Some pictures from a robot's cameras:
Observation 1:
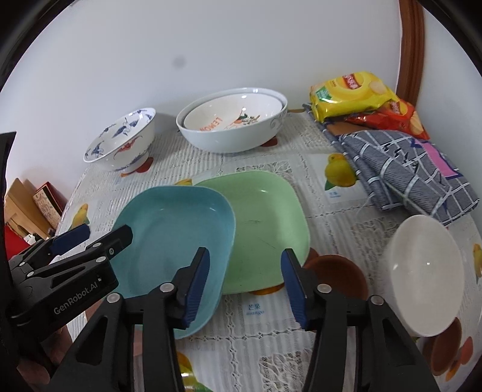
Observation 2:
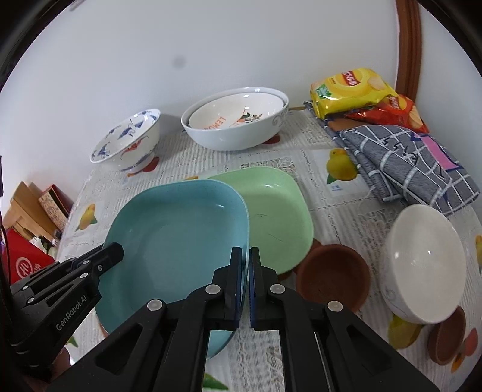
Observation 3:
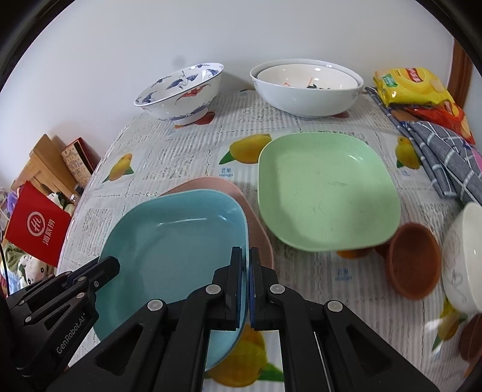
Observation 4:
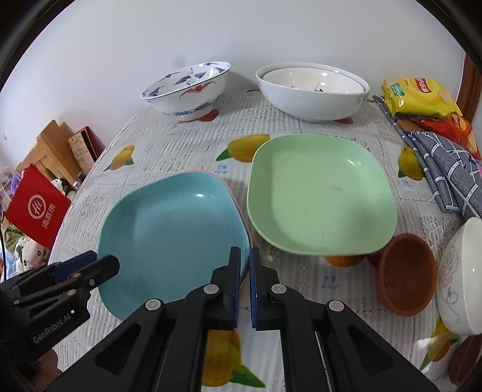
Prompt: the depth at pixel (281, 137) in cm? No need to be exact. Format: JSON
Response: {"result_cm": 20}

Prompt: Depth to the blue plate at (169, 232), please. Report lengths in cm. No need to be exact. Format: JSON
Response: {"result_cm": 17}

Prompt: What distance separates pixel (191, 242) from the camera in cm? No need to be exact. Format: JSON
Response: {"result_cm": 16}

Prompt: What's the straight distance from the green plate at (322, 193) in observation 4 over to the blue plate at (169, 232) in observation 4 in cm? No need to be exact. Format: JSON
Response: {"result_cm": 16}

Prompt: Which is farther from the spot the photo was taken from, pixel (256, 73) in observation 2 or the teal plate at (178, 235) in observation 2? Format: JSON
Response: {"result": "pixel (256, 73) in observation 2"}

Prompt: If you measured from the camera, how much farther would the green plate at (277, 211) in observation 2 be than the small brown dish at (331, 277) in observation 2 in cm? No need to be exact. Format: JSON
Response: {"result_cm": 7}

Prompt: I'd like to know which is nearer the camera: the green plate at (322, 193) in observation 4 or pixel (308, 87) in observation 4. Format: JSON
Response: {"result": "green plate at (322, 193) in observation 4"}

